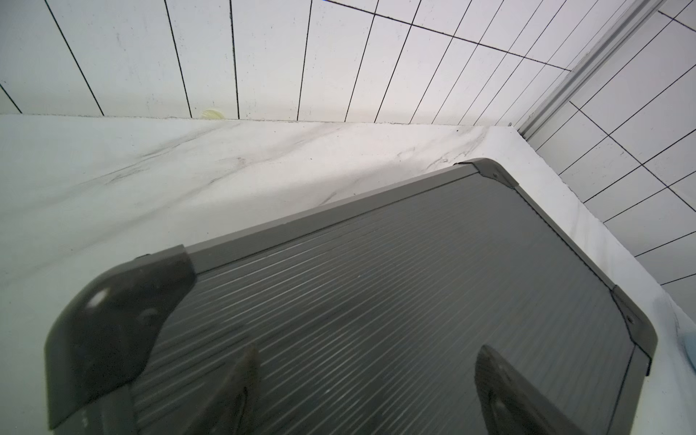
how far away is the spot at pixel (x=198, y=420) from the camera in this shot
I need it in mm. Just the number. 65
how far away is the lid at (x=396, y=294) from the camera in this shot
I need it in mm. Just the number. 133
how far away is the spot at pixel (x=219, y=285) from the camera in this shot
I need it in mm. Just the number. 107
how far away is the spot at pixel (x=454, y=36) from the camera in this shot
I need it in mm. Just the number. 353
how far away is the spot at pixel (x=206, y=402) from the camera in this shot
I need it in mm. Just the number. 69
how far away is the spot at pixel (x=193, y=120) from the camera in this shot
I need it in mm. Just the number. 278
